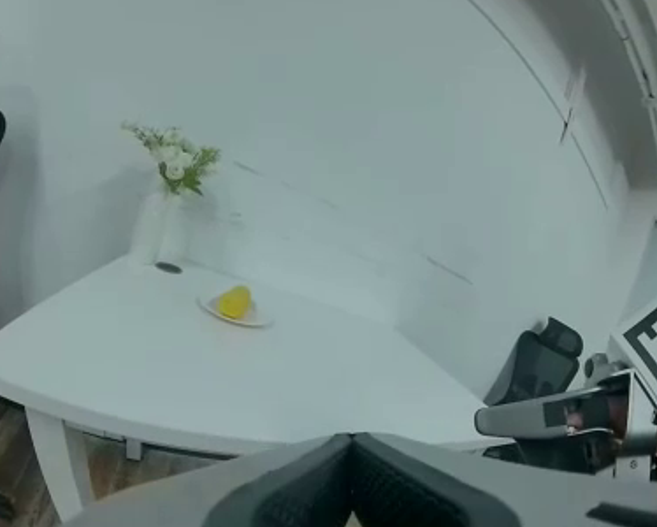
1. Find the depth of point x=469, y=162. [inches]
Its depth is about 39.4 in.
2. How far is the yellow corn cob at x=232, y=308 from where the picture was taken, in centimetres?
Around 49.8 cm.
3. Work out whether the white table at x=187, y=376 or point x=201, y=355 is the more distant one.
Point x=201, y=355 is farther.
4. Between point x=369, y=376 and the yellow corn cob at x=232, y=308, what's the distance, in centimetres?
I get 30.9 cm.
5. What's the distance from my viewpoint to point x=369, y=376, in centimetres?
Approximately 50.6 cm.
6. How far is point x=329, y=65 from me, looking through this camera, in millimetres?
About 779 mm from the camera.
